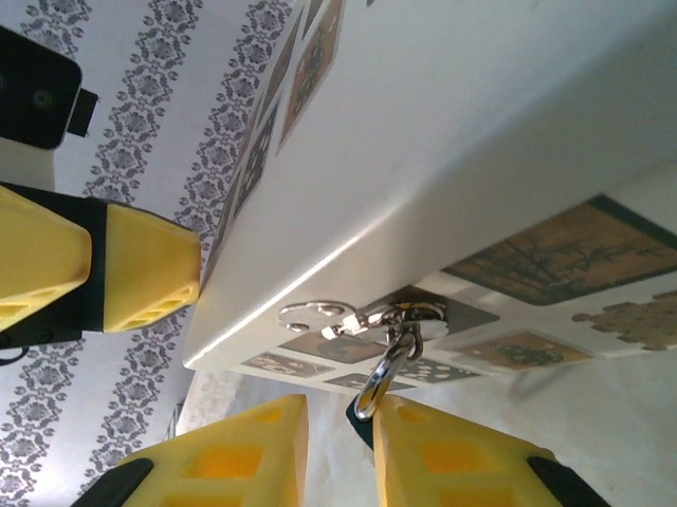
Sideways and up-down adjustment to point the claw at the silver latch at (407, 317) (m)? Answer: 0.013 m right and 0.027 m up in the tool frame.
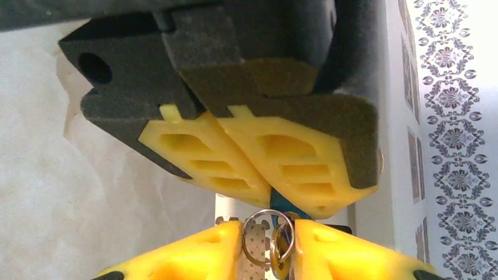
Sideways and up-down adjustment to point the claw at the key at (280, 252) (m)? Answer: 0.003 m right and 0.005 m down in the tool frame.
